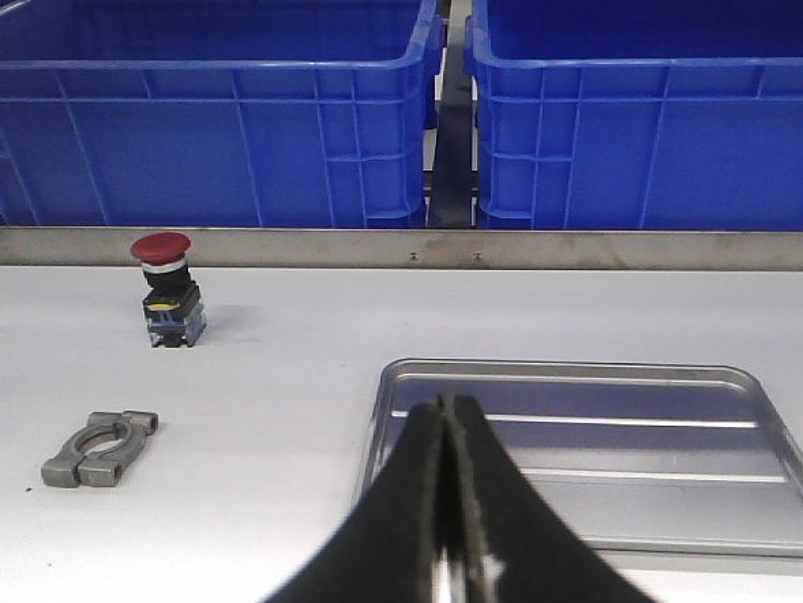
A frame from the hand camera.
### Is the silver tray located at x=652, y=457 right of the gripper or left of it? Answer in a sentence.
I'd say right.

### Would you say the end effector should go up or down, in its camera view, to point directly at the silver tray? Tell me briefly.
Down, as the camera sees it.

### What is the remaining forward travel for the fingers to reach the silver tray? Tell me briefly.
216 mm.

